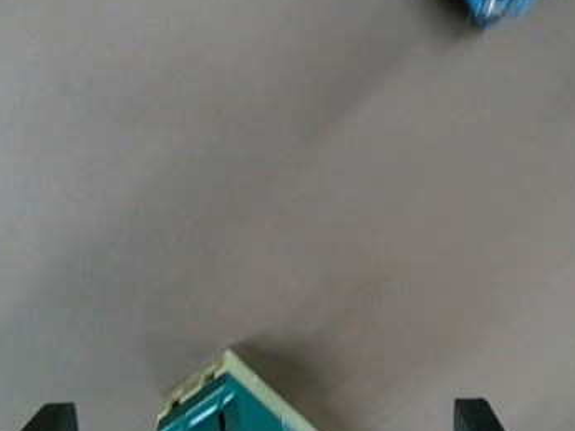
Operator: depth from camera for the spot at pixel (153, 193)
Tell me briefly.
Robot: About 27.9cm from the camera.
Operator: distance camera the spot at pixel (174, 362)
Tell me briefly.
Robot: 31.5cm, roughly.
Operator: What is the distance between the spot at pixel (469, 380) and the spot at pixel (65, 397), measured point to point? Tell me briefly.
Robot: Estimated: 20.1cm.
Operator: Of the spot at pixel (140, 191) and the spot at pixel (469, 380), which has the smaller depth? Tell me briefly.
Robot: Looks like the spot at pixel (140, 191).
